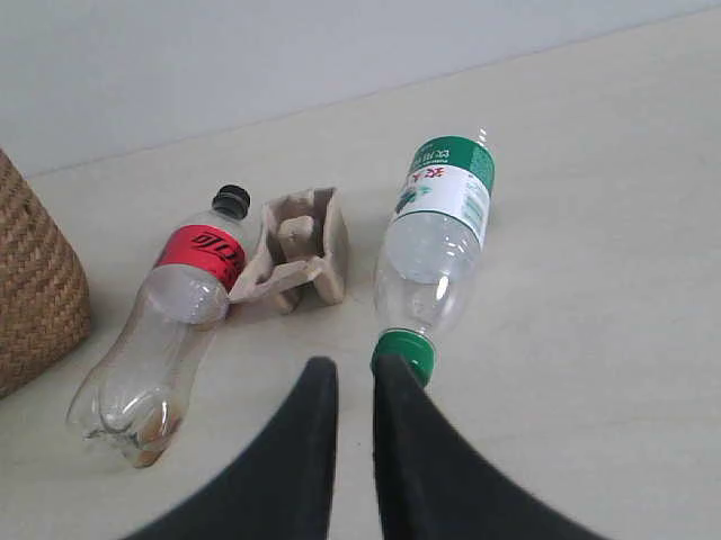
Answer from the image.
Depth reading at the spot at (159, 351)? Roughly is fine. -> ~35 centimeters
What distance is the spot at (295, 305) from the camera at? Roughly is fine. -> ~40 centimeters
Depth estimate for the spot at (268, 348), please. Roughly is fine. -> ~38 centimeters
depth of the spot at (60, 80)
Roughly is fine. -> ~69 centimeters
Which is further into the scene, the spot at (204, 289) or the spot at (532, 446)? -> The spot at (204, 289)
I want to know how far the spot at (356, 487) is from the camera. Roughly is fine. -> ~29 centimeters
